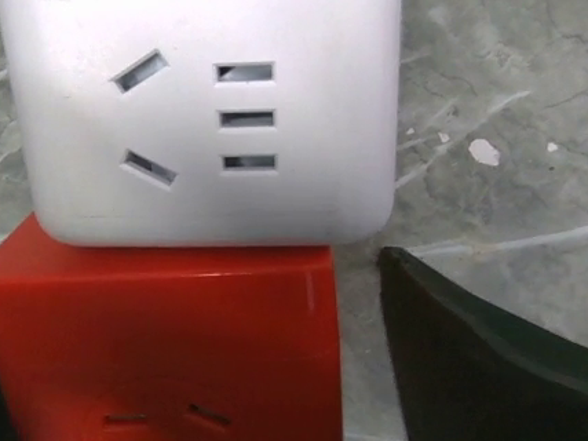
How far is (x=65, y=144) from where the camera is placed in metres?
0.08

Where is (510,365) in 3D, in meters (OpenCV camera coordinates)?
(0.027, 0.018, 0.079)

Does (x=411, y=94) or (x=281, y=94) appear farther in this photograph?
(x=411, y=94)

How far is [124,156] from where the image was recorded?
0.274ft

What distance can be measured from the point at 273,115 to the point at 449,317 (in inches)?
1.79

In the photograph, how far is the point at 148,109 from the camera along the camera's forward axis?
0.08 m

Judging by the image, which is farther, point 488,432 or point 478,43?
point 478,43

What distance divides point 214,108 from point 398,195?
0.08 metres

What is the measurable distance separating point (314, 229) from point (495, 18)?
7.4 centimetres

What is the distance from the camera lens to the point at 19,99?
0.08 meters

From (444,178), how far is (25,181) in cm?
10.4

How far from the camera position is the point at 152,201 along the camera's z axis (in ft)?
0.28

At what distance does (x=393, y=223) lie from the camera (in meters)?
0.15

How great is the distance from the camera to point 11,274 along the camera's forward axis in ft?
0.30

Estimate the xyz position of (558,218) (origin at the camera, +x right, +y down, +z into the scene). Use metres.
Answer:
(0.064, -0.001, 0.152)

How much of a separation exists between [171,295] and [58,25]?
4.2 cm

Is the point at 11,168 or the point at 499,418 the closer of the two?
the point at 499,418

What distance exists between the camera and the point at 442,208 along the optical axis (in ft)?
0.49

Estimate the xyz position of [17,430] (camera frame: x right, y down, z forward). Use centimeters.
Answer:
(-4.8, 3.6, 10.1)

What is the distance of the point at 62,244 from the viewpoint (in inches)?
3.86
